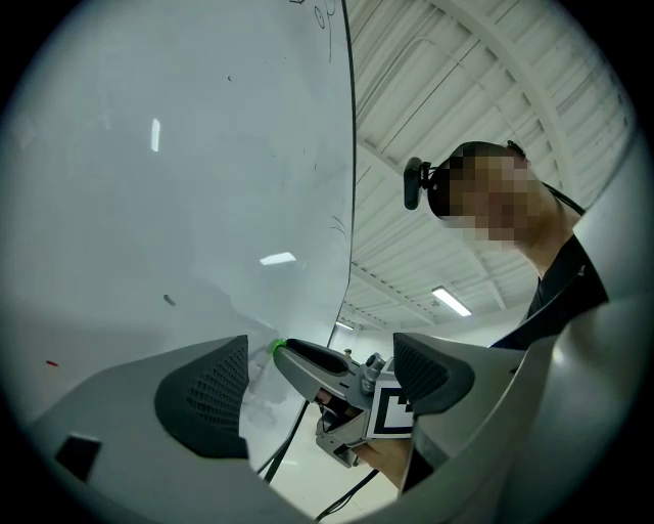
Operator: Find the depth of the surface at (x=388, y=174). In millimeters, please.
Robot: 1480 millimeters
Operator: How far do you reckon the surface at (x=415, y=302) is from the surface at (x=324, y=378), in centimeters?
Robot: 383.2 centimeters
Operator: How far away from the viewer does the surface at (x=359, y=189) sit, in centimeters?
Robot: 180.1 centimeters
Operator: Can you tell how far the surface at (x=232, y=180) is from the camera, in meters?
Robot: 0.099 meters
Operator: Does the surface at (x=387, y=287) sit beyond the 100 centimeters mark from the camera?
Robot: yes
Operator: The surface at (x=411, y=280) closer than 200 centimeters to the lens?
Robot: no
